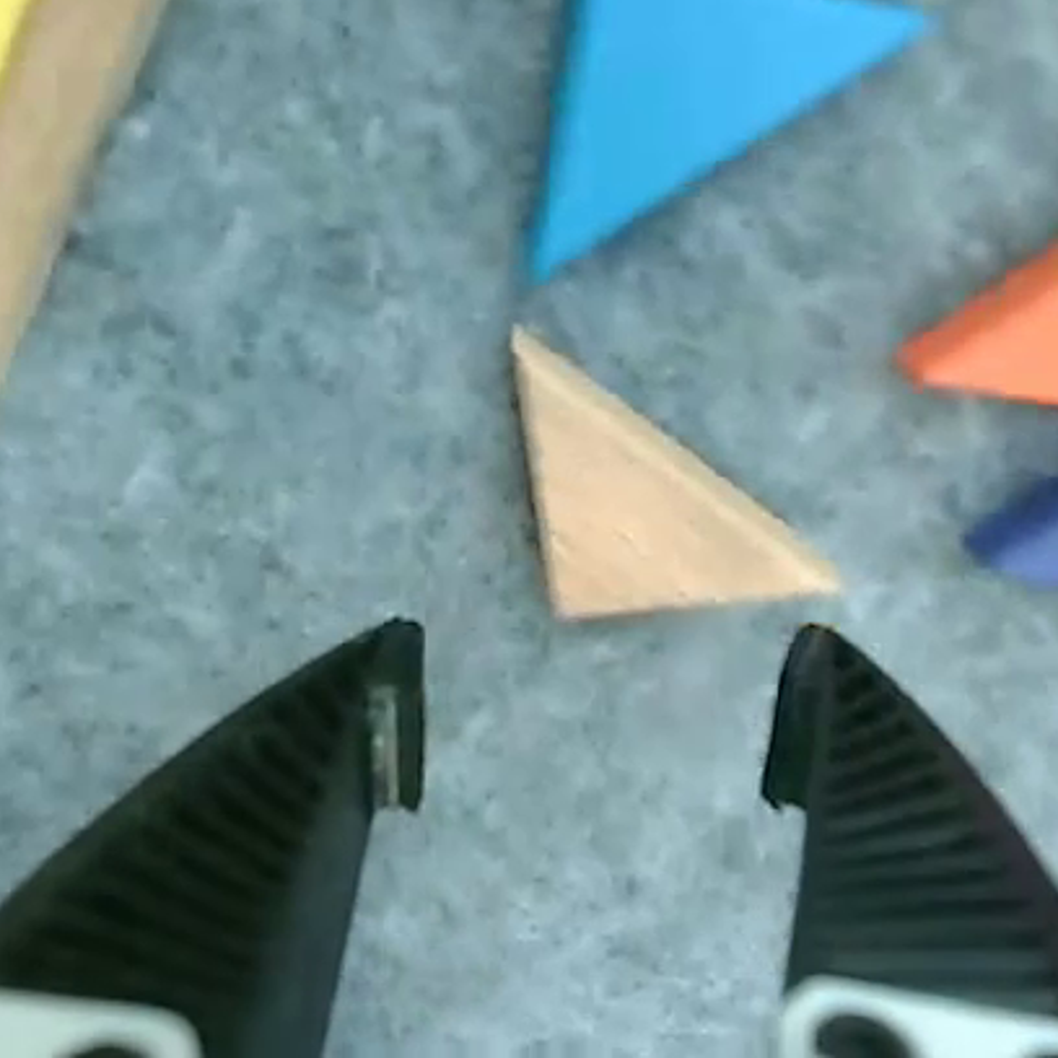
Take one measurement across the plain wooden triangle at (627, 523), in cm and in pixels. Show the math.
Actual span ≈ 2.5 cm
Endpoints: (558, 616), (684, 448)
Span in the image = √((684 - 558)² + (616 - 448)²) = 210 px
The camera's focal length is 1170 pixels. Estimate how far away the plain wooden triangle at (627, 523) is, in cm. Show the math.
Distance = focal length · actual span / span in the image = 1170 · 2.5 / 210 = 13.9 cm
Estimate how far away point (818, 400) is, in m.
0.136
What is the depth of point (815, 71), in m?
0.115
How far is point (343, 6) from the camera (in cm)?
12.2
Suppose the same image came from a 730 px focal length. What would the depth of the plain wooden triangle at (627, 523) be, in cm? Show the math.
Distance = focal length · actual span / span in the image = 730 · 2.5 / 210 = 8.7 cm
